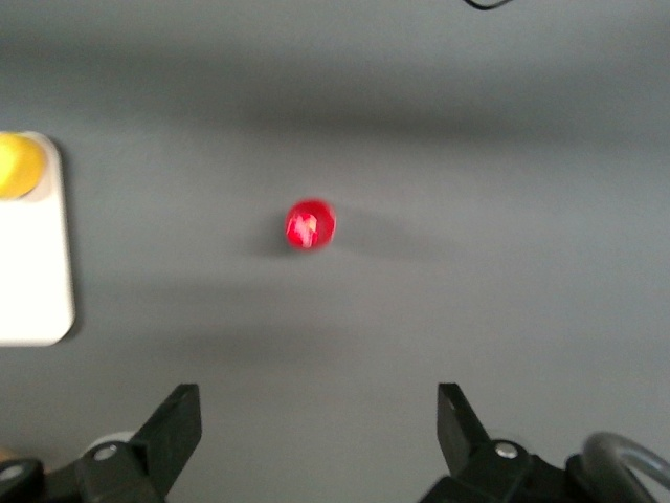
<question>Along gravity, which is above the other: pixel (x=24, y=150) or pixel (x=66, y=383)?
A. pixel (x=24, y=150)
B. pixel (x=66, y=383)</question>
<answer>A</answer>
